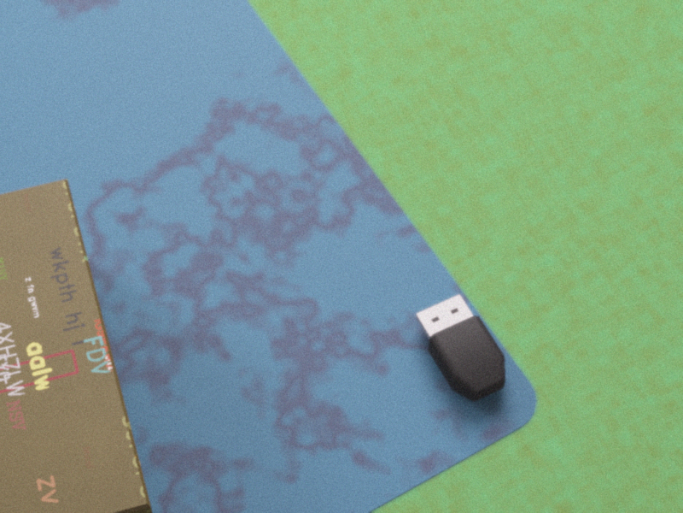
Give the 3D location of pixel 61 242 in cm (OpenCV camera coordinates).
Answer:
(-7.4, -0.4, 43.3)

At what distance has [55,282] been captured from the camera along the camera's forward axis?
1.400 ft

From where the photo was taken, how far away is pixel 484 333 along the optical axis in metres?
0.46

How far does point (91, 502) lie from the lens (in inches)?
15.52

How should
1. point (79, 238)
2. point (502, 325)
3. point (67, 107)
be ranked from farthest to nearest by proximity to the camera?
point (502, 325) → point (67, 107) → point (79, 238)

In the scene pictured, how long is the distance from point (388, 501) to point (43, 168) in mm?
149

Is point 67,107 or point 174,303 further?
point 67,107

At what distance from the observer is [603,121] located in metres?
1.44

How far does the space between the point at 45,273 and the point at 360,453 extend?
0.322ft

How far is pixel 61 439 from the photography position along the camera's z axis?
1.322 ft

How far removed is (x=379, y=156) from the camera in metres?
1.42

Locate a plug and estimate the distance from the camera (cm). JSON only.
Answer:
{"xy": [463, 349], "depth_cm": 45.6}

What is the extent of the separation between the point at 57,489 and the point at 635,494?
917 millimetres

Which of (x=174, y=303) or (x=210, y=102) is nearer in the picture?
(x=174, y=303)

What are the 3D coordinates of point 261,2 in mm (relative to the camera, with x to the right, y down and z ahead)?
(-73, -234, 1514)

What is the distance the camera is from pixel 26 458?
0.40 meters

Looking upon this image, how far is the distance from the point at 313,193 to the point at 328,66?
3.254ft

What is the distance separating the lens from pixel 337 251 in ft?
1.59
